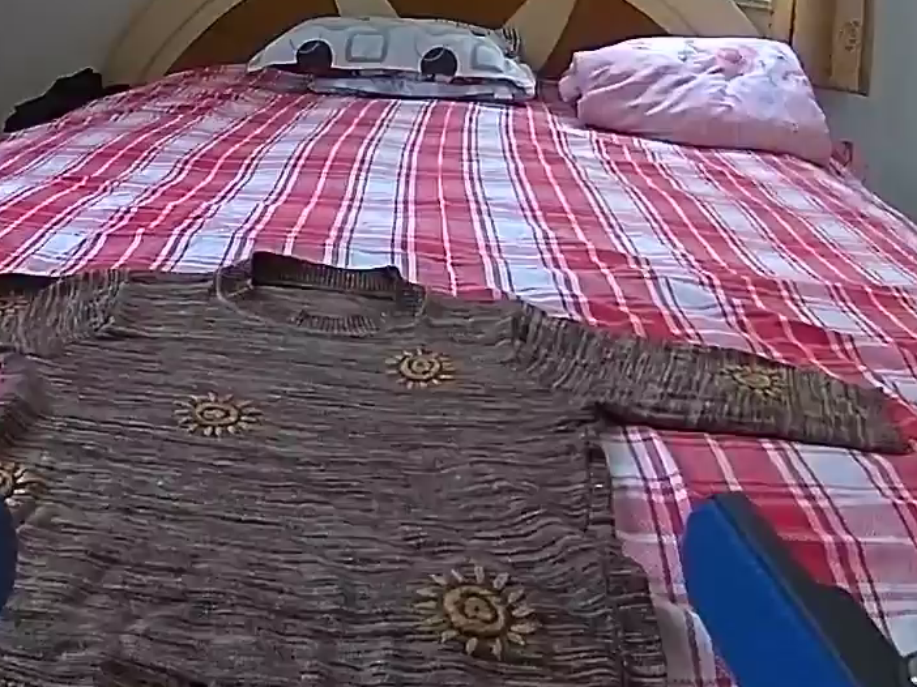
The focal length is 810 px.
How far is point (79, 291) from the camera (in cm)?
72.0
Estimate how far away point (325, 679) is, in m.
0.318
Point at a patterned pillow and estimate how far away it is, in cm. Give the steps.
Location: (371, 58)
Edges: (261, 51), (523, 62)
Size in the image = √((523 − 261)² + (62 − 51)²) = 262 px
Actual size ≈ 58.7 cm
Depth = focal length × actual size / size in the image = 810 × 58.7 / 262 = 181.5 cm
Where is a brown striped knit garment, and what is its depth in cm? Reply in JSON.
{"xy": [327, 588], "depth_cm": 37.3}
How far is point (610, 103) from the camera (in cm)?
153.3
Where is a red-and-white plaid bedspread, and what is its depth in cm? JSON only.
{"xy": [719, 246], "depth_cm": 91.5}
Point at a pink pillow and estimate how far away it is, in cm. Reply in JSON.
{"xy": [712, 93], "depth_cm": 152.8}
